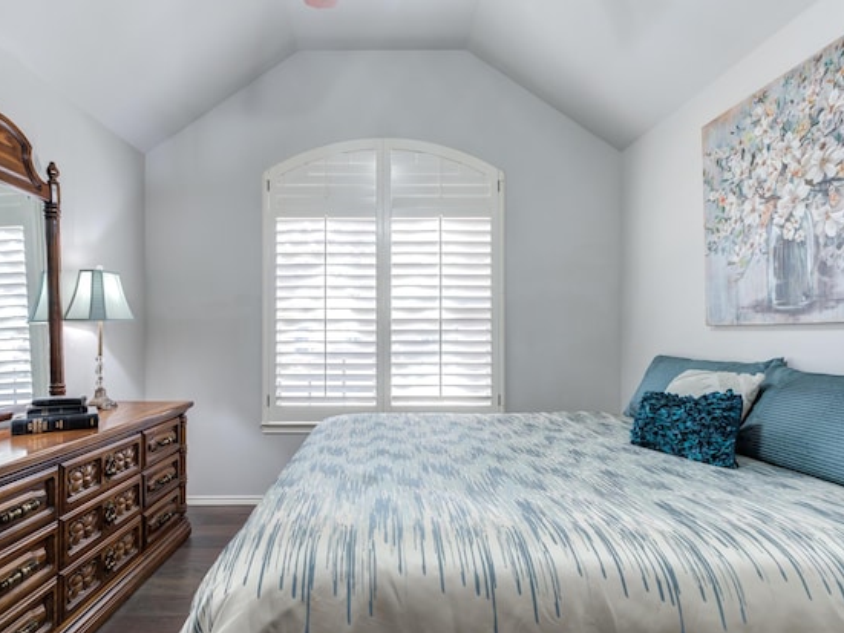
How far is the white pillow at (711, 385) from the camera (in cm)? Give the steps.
Opposite edges: (674, 378), (752, 405)
Actual size ≈ 32.3 cm
Size in the image = √((752 - 674)² + (405 - 378)²) = 83 px
Focal length ≈ 500 px
Distance from the camera = focal length · actual size / size in the image = 500 · 32.3 / 83 = 194.6 cm
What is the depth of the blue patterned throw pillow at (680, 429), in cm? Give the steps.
Opposite edges: (631, 429), (739, 429)
Actual size ≈ 37.5 cm
Size in the image = 739 - 631 = 108 px
Distance from the camera = focal length · actual size / size in the image = 500 · 37.5 / 108 = 173.6 cm
